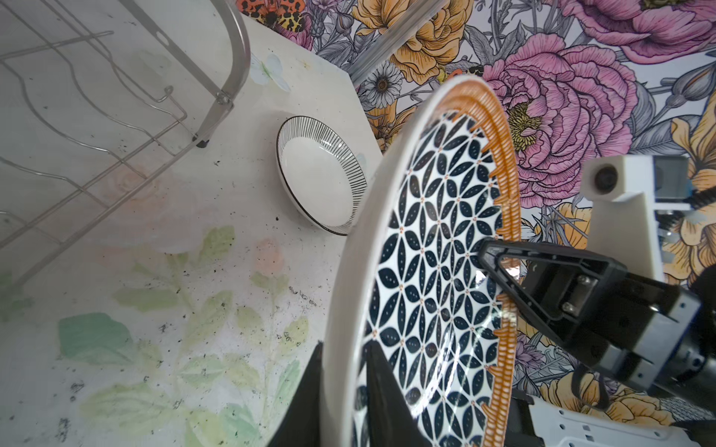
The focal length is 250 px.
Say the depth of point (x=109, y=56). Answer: 25.6 centimeters
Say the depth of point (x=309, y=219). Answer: 35.8 centimeters
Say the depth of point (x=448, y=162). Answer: 15.4 centimeters
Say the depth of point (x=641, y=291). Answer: 16.3 centimeters
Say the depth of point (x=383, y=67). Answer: 75.2 centimeters
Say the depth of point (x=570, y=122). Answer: 53.4 centimeters
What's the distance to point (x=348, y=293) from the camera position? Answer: 6.7 centimeters
